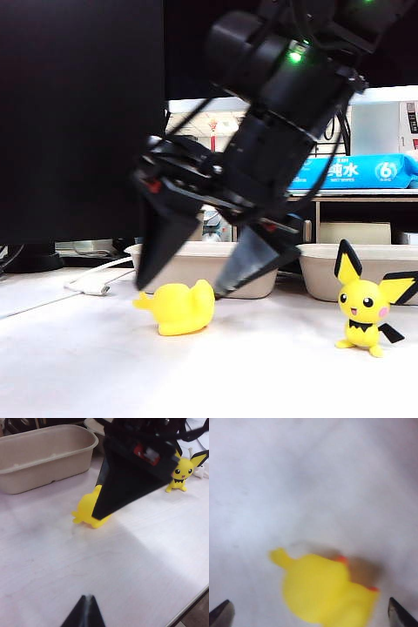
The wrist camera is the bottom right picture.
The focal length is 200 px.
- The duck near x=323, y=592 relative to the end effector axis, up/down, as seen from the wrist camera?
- up: 2 mm
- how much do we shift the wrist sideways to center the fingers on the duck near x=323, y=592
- right: 5 mm
